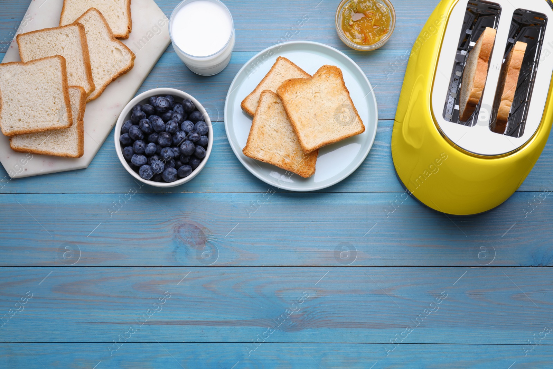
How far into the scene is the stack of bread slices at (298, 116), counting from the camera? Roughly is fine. It's 663 mm away.
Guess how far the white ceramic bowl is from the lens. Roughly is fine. Depth: 661 mm.
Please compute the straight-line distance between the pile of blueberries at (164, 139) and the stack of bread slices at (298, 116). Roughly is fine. Looks like 182 mm.
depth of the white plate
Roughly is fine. 676 mm or so.
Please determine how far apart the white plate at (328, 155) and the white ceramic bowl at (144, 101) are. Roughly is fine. 263 mm or so.
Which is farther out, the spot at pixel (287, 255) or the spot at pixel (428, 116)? My answer is the spot at pixel (287, 255).
